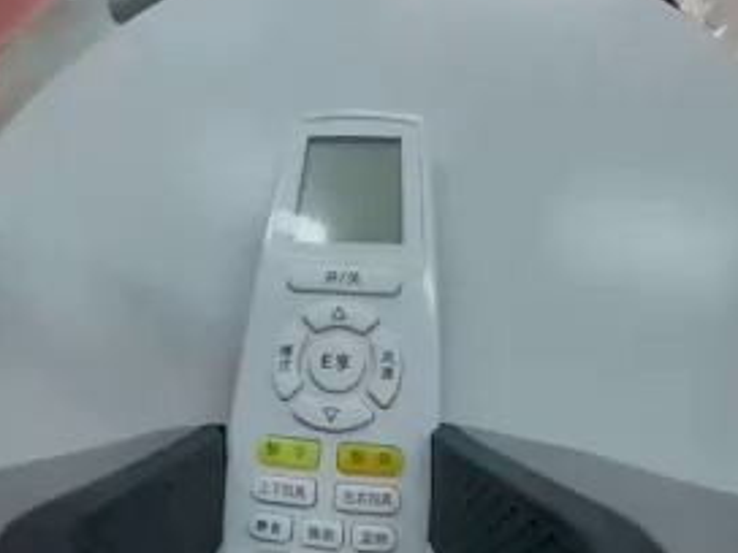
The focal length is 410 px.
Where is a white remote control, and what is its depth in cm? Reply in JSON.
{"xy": [332, 418], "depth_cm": 9.2}
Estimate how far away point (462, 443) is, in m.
0.080
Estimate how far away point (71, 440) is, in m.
0.135
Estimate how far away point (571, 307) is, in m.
0.130
